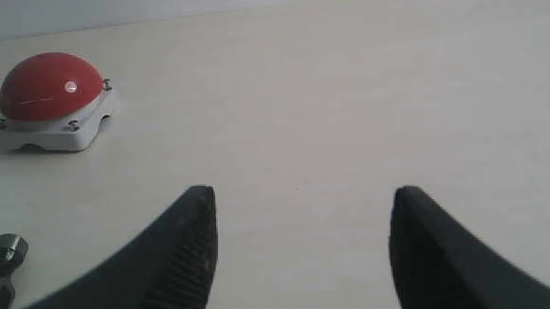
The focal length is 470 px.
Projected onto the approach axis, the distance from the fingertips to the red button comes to 30.6 centimeters.
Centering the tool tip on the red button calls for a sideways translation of 22.8 centimeters to the left.
